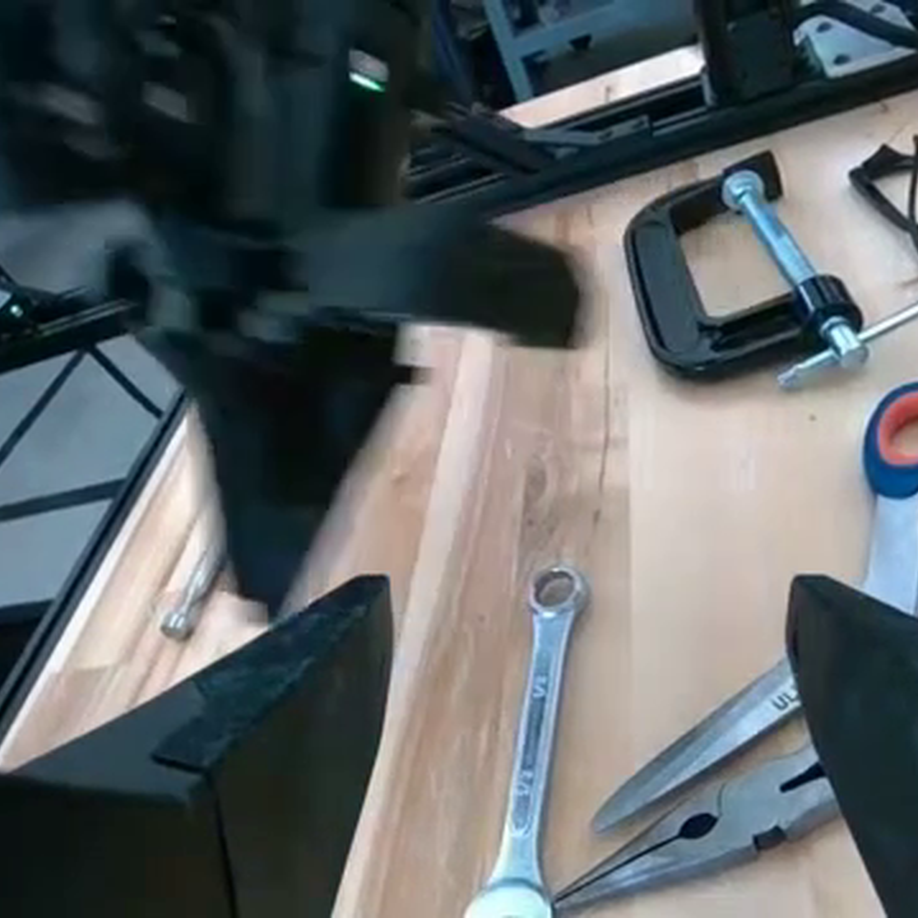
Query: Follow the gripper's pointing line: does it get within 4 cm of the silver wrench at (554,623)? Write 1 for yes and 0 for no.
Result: 0
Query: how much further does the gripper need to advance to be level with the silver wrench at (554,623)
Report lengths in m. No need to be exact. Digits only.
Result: 0.15
